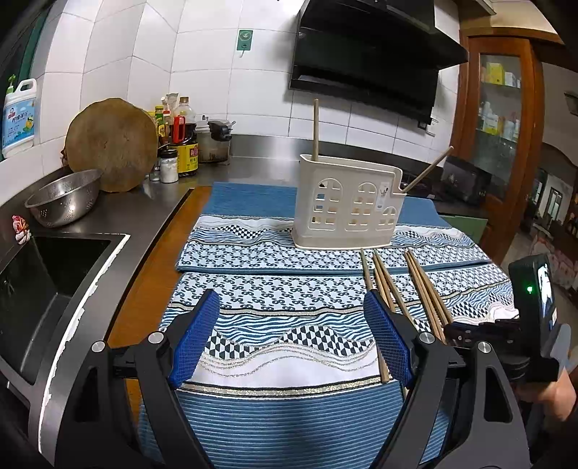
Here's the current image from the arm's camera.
Prompt: Find the depth of the black range hood at <369, 58>.
(A) 33 in
(B) 4 in
(C) 17 in
(D) 8 in
Response: (A) 33 in

Prompt: At what distance from the camera does the blue patterned cloth at <275, 289> appear?
(A) 11 in
(B) 20 in
Response: (A) 11 in

Prompt: How far from the camera would you say the point at <309, 178> is?
(A) 12 in
(B) 6 in
Response: (A) 12 in

Prompt: Assess if the point at <452, 172> is at a larger distance from the camera than the round wooden board at <112, 144>.
(A) Yes
(B) No
Response: (A) Yes

Prompt: the depth at the point at <432, 240>?
(A) 18 in
(B) 12 in
Response: (A) 18 in

Prompt: Looking from the camera, how much further away is the point at <246, 127> than the cream utensil holder at <347, 206>?
(A) 49 in
(B) 16 in
(C) 9 in
(D) 28 in
Response: (D) 28 in

